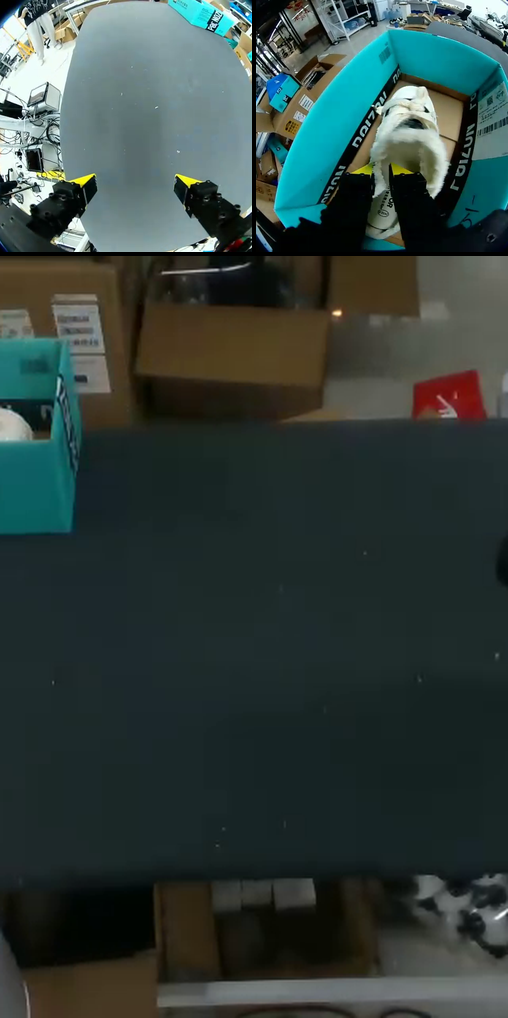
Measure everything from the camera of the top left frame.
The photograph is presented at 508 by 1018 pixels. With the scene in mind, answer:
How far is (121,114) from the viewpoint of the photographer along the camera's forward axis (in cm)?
21.5

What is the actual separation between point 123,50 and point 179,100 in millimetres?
194

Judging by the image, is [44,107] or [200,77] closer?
[200,77]

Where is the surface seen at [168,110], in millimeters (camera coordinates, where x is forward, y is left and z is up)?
(208, -85, 32)

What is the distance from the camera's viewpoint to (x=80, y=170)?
20.4 cm

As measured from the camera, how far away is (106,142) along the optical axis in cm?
20.8

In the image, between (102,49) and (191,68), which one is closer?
(191,68)

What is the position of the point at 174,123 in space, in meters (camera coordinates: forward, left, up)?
(0.203, -0.095, 0.006)

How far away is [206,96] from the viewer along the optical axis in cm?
20.6

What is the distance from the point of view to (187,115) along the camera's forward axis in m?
0.204

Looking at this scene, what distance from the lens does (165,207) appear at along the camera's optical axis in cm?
17.5

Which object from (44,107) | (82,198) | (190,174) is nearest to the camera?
(82,198)

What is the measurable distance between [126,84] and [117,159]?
0.154 metres

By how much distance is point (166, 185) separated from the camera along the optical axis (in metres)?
0.185

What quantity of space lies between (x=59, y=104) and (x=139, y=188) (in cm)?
109.3

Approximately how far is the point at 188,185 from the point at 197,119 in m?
0.180

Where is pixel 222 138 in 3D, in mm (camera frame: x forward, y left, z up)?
(187, -230, -25)

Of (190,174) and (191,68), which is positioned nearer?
(190,174)

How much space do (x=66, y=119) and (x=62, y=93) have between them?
3.556ft

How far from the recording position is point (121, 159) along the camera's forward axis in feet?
0.659

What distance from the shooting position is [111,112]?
0.217m

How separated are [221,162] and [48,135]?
1.224 meters

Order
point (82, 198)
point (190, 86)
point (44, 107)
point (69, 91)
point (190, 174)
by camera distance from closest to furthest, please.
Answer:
point (82, 198) → point (190, 174) → point (190, 86) → point (69, 91) → point (44, 107)
